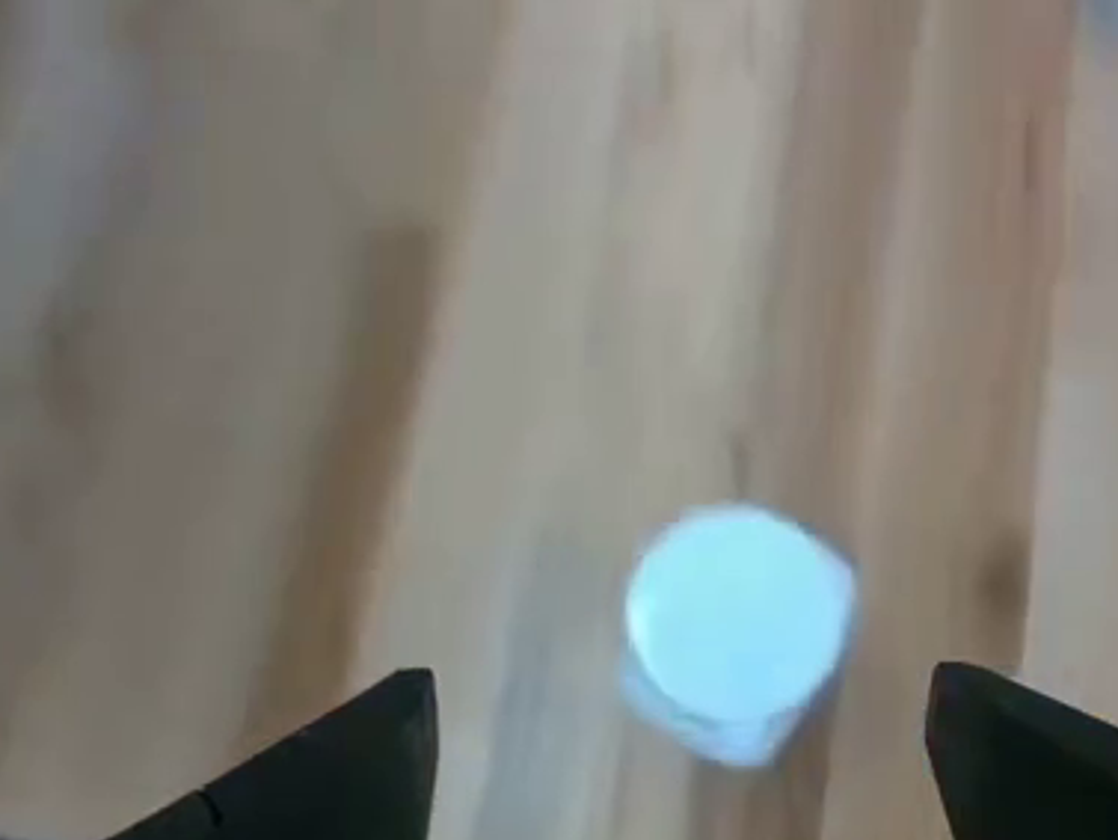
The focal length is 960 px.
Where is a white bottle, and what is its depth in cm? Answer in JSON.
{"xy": [739, 604], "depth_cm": 17.1}
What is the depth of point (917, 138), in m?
0.280
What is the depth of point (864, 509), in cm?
25.7
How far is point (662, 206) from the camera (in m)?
0.288
